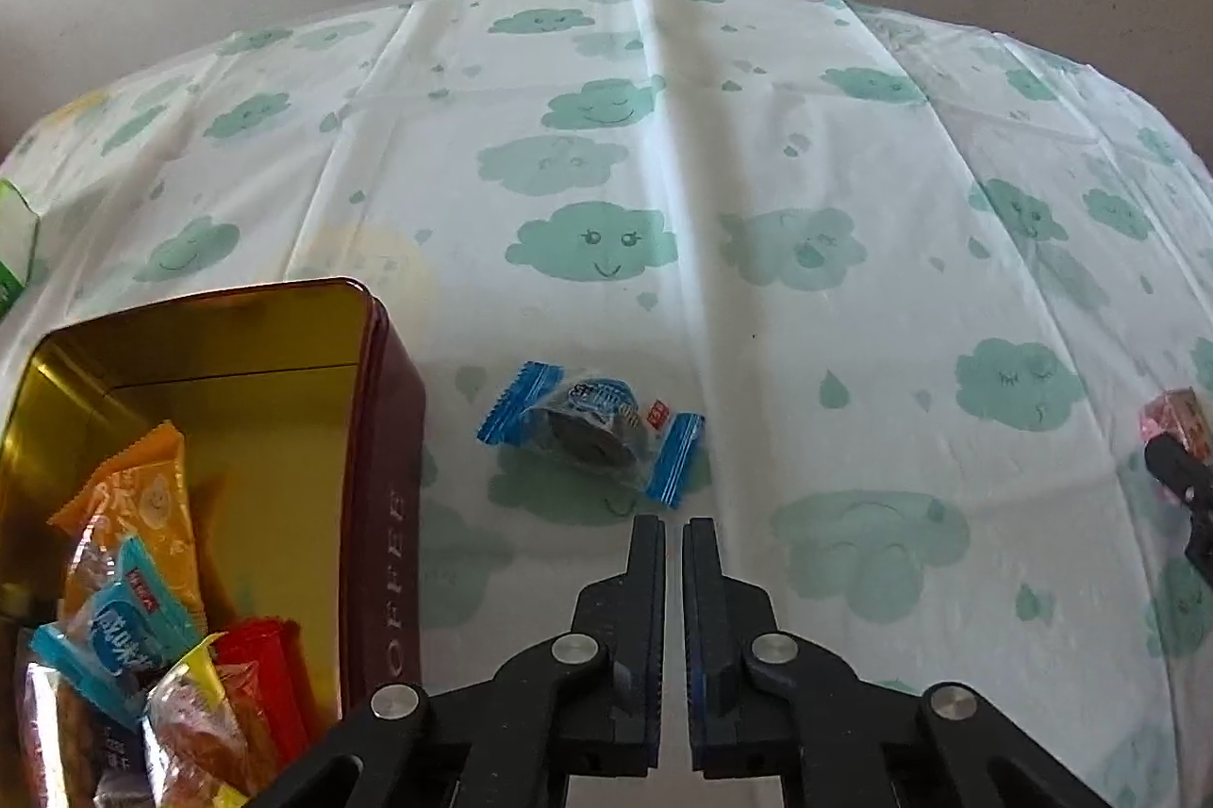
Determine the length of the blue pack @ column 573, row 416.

About 6 cm.

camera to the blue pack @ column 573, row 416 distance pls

About 17 cm.

